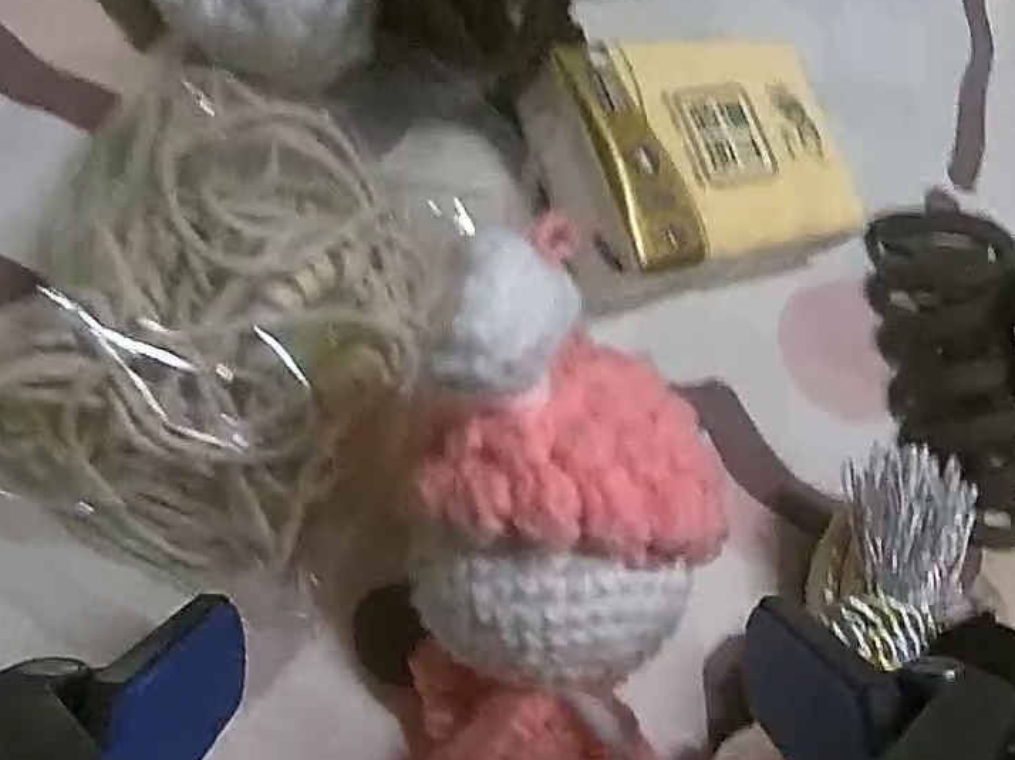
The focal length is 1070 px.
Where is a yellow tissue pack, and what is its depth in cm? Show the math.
Location: (700, 169)
Opposite edges: (656, 41), (725, 280)
Apparent span = √((725 - 656)² + (280 - 41)²) = 249 px
Physical span ≈ 5.6 cm
Depth = focal length · physical span / apparent span = 1070 · 5.6 / 249 = 24.1 cm
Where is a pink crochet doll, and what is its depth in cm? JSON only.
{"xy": [566, 489], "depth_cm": 15.0}
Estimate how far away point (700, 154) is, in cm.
22.3
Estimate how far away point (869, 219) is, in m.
0.276
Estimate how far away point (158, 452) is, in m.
0.159
